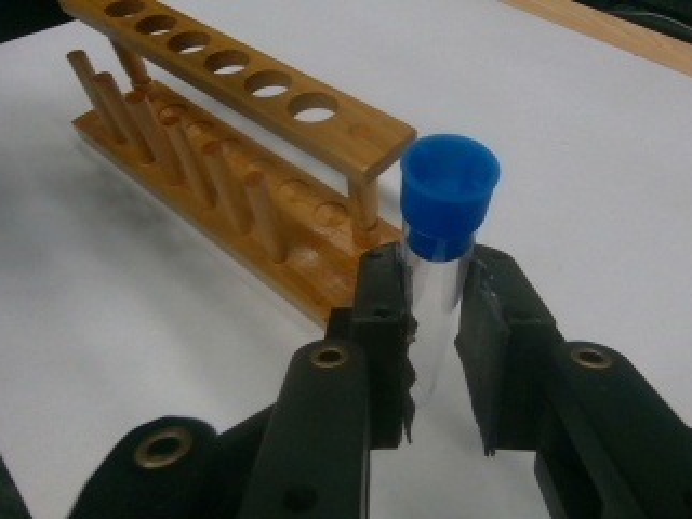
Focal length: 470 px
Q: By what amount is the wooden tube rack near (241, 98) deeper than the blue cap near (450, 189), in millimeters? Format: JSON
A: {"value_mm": 151}
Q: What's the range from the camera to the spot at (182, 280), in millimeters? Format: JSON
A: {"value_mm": 264}
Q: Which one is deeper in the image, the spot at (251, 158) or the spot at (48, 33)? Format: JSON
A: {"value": "spot at (48, 33)"}
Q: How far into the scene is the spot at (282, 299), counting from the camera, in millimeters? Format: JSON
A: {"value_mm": 252}
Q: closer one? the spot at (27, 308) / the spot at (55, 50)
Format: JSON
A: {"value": "spot at (27, 308)"}
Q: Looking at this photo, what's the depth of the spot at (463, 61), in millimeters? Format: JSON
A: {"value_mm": 386}
